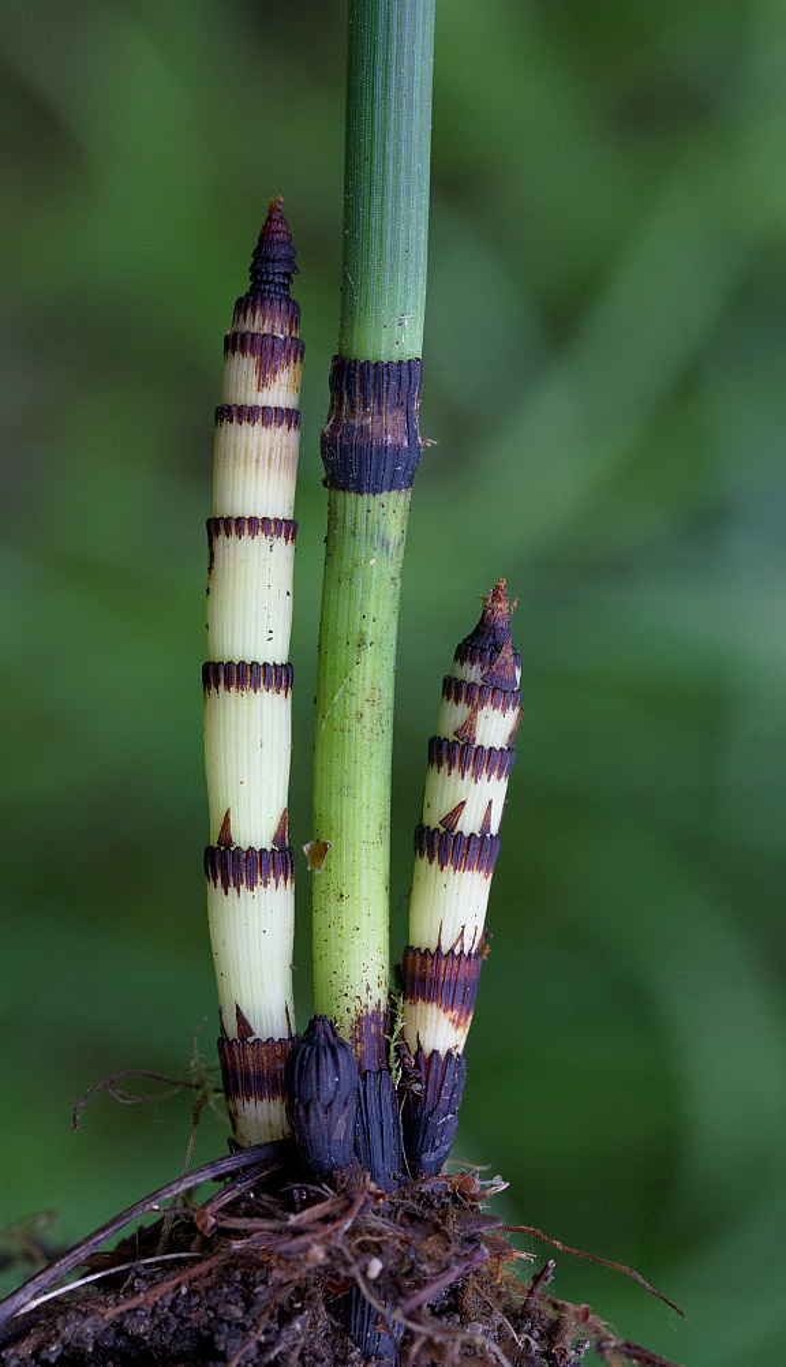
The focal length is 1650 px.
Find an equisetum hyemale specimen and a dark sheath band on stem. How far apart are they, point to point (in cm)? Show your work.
Equisetum hyemale specimen: at (250, 685), depth: about 13.5 cm
Dark sheath band on stem: at (371, 426), depth: about 13.3 cm
Difference in the image plane: about 2.3 cm
Depth difference = 13.5 - 13.3 = 0.2 cm
Distance = sqrt(difference in the image plane^2 + depth difference^2) = sqrt(2.3^2 + 0.2^2) = 2.3 cm
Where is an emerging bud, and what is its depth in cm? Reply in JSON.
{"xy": [322, 1097], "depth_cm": 12.7}
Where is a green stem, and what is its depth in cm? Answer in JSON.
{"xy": [355, 756], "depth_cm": 13.7}
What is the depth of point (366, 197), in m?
0.131
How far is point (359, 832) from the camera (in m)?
0.137
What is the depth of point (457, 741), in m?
0.136
